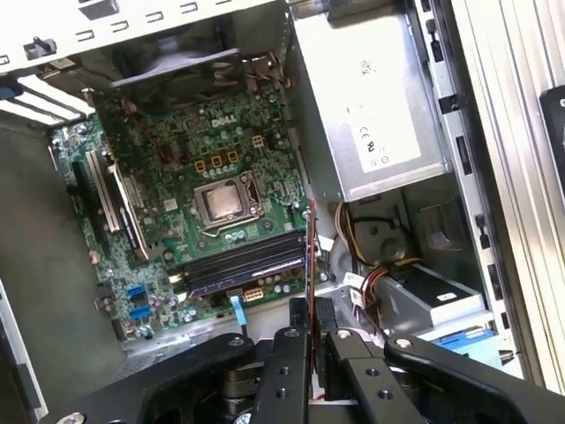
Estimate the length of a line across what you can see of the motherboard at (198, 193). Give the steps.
Actual span ≈ 24.7 cm
Endpoints: (80, 227), (299, 165)
Span in the image = sqrt((299 - 80)^2 + (227 - 165)^2) = 228 px
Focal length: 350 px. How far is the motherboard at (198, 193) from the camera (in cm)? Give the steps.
Distance from the camera = focal length * actual span / span in the image = 350 * 24.7 / 228 = 37.9 cm
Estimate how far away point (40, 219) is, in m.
0.320
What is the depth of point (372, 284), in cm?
36.7
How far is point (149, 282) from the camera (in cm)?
38.4
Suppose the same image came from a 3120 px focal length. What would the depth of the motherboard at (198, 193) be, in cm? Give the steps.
Distance from the camera = focal length * actual span / span in the image = 3120 * 24.7 / 228 = 338.0 cm
